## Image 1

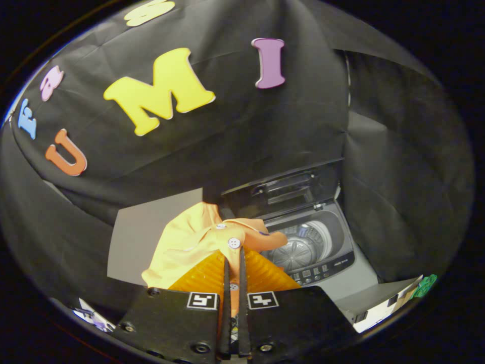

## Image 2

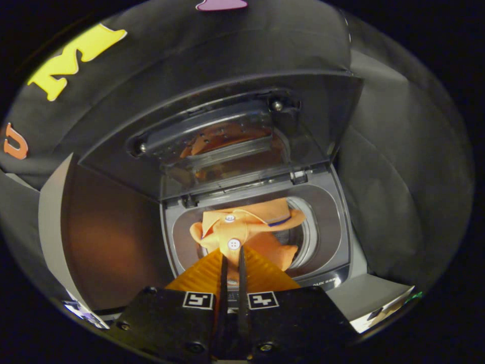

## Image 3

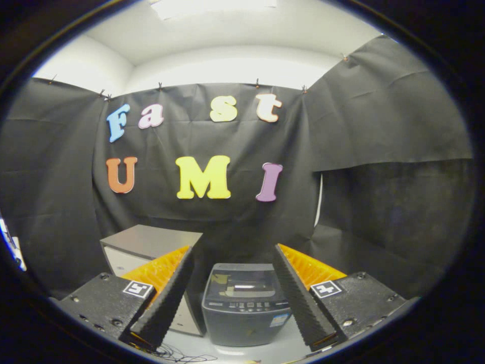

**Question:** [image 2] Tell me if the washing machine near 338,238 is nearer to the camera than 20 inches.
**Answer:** Yes

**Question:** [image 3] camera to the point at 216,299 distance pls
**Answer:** About 18.6 inches

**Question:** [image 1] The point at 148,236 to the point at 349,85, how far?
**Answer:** About 40.9 inches

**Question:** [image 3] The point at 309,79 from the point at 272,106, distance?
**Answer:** About 21.3 inches

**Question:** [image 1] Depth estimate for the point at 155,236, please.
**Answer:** About 13.6 inches

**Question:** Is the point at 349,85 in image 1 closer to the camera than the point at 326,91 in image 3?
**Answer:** Yes

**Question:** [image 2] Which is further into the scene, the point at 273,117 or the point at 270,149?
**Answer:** The point at 270,149

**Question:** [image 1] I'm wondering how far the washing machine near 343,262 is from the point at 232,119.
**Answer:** About 29.5 inches

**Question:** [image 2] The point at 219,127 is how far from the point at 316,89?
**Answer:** About 4.3 inches

